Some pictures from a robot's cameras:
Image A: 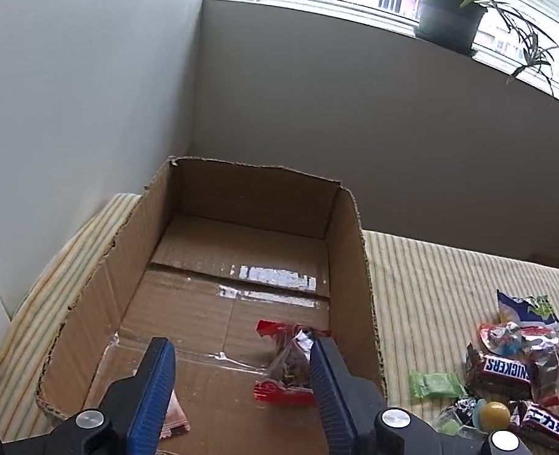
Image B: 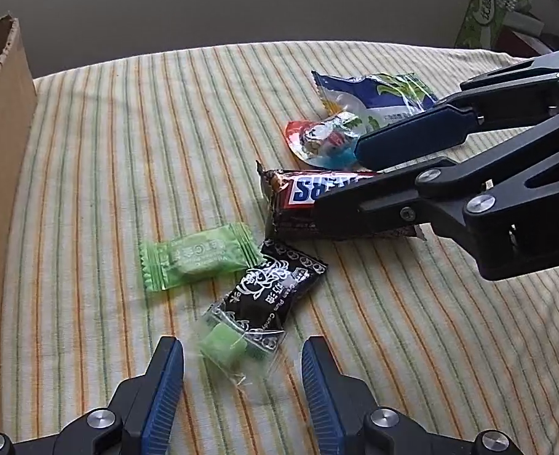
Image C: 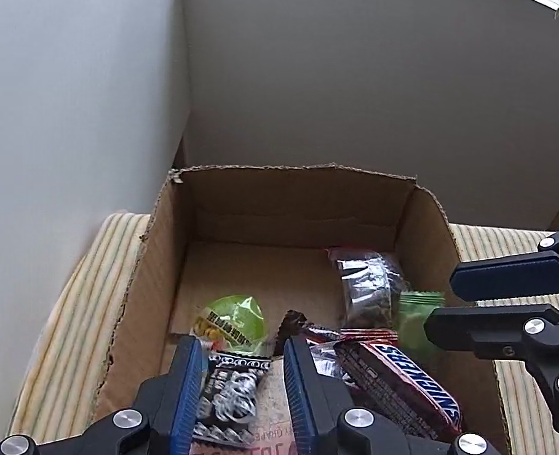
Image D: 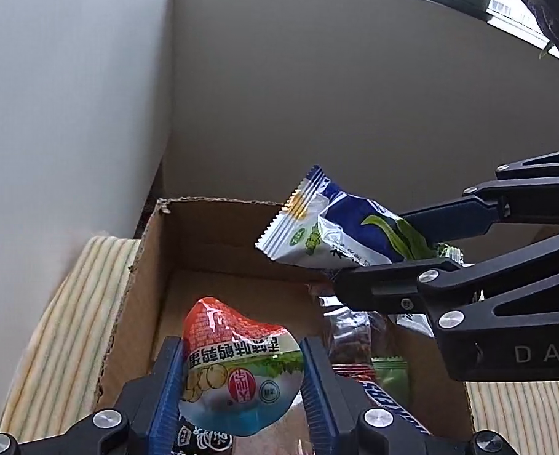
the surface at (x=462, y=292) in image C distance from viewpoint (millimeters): 156
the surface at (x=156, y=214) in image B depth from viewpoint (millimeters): 162
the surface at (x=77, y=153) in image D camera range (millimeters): 263
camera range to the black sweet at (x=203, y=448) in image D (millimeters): 131
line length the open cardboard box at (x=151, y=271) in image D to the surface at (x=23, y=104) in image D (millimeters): 126
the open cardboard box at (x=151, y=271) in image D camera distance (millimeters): 210
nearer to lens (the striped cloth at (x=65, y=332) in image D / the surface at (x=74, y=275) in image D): striped cloth at (x=65, y=332) in image D
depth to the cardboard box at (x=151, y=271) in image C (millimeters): 189
